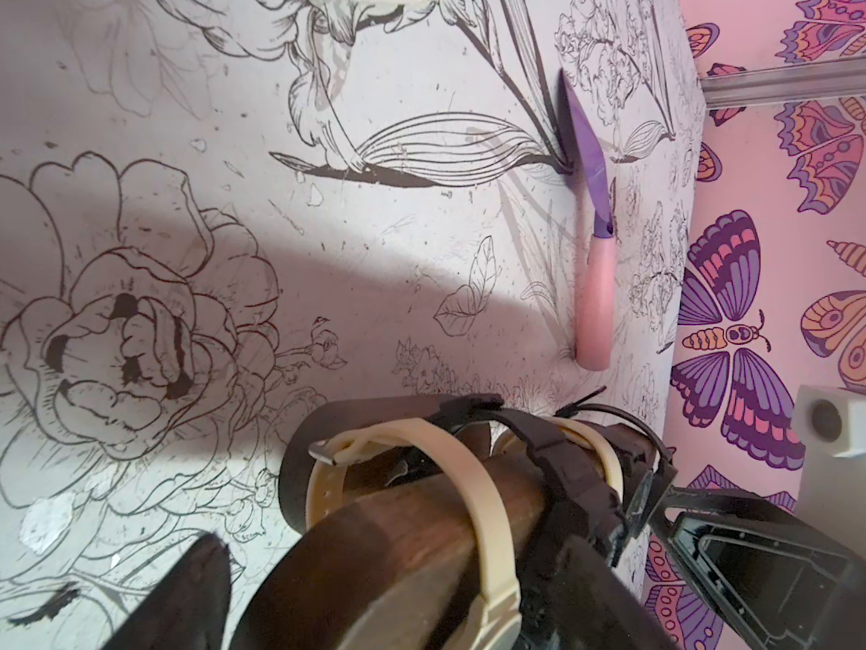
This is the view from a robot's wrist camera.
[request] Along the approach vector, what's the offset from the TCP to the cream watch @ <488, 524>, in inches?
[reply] 0.4
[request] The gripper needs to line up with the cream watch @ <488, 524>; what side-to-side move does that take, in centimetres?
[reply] 1.9 to the right
